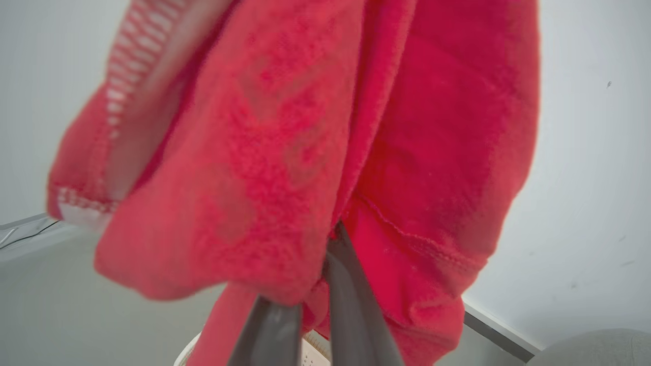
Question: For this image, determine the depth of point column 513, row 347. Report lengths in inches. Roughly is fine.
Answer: 23

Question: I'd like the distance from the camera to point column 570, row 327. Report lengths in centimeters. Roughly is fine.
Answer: 49

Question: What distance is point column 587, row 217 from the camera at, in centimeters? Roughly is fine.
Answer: 42

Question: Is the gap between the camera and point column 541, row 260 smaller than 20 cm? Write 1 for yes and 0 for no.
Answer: 0

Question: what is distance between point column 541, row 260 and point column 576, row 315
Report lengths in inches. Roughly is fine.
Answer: 5

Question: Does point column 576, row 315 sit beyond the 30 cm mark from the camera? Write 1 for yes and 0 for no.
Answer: 1

